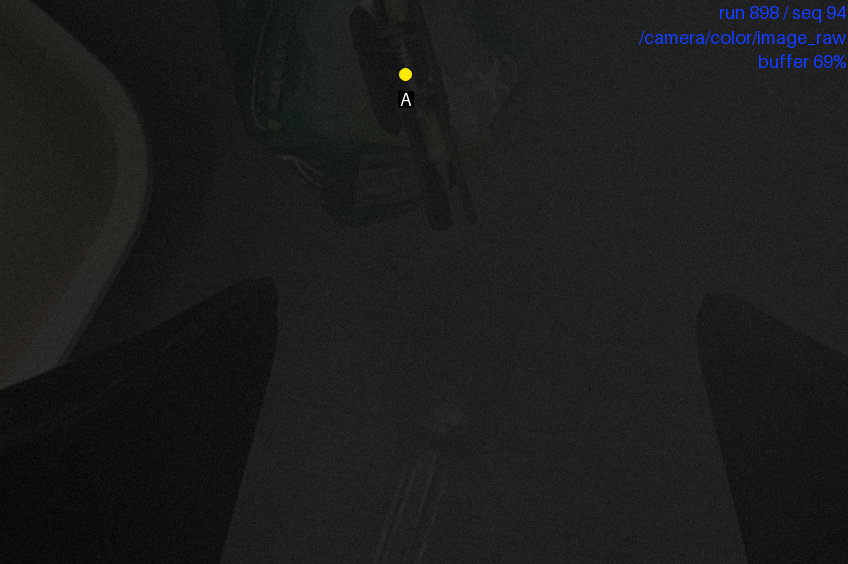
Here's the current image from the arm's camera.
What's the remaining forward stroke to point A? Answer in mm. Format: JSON {"result_mm": 88}
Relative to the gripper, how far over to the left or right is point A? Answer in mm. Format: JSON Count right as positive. {"right_mm": -25}
